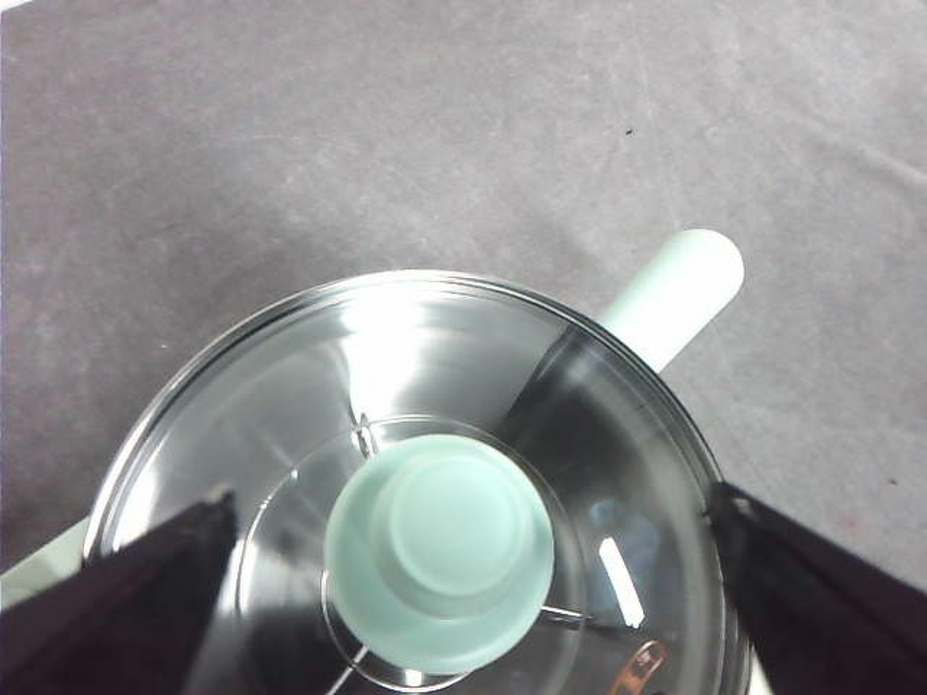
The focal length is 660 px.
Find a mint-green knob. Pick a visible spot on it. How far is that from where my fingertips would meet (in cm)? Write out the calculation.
Where the fingertips would meet: at (479, 506), depth ≈ 12.3 cm
Mint-green knob: at (439, 550), depth ≈ 11.9 cm
Ahead = object depth - fingertip depth = 11.9 - 12.3 = -0.4 cm
Right of the fingertips ≈ -0.7 cm
Down from the fingertips ≈ 0.7 cm
Total distance = √(ahead² + right² + down²) = √((-0.4)² + (-0.7)² + 0.7²) = 1.1 cm
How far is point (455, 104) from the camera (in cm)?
40.7
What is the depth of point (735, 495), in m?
0.112
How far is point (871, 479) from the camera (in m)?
0.343
